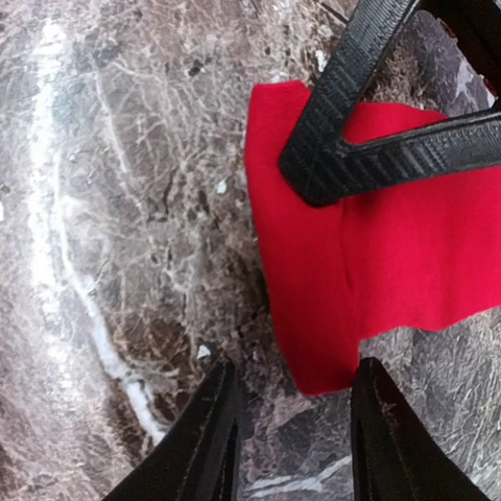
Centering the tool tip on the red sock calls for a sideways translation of 5cm right.
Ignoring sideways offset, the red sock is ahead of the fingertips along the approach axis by 5cm.
